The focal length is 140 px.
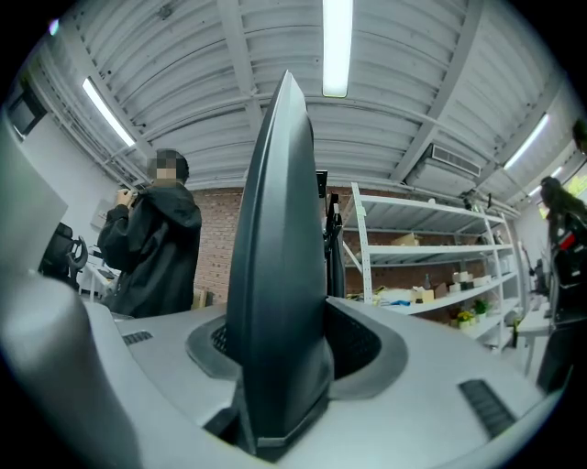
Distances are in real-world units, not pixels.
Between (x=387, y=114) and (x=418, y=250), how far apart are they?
5.028ft

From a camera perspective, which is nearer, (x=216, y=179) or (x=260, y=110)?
(x=260, y=110)

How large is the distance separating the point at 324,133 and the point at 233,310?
6.430 feet

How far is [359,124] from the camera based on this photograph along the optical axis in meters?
1.320

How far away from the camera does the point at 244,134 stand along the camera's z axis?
155.7 cm

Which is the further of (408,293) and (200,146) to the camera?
(200,146)

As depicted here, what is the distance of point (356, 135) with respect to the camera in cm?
146.0

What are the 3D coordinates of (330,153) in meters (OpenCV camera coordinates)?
(0.518, -1.098, 1.775)

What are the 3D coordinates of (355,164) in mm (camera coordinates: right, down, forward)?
(936, -1016, 1893)

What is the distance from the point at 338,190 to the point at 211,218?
1.859 meters

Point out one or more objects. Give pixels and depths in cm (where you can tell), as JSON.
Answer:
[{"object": "screen", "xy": [276, 221]}, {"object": "box", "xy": [408, 241], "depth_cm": 104.9}, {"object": "white shelf rack", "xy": [431, 212]}]

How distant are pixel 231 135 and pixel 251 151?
37.1 cm

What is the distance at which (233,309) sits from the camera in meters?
0.064

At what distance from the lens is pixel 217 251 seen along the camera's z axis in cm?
160.4

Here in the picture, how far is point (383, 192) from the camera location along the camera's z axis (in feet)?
6.024

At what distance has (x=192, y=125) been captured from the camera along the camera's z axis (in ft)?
4.420

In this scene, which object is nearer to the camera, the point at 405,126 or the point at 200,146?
the point at 405,126

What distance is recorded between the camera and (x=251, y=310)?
0.200 feet
